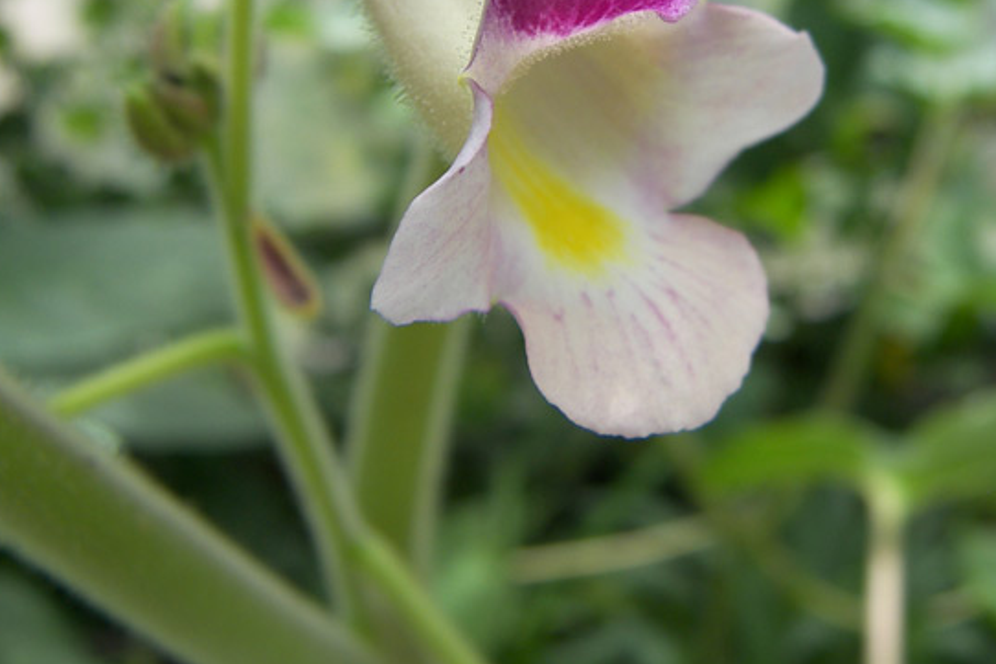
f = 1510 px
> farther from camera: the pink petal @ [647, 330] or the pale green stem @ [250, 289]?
The pale green stem is further away.
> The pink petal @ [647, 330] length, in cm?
close to 1.6 cm
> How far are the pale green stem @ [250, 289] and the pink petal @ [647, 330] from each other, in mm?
Roughly 47 mm.
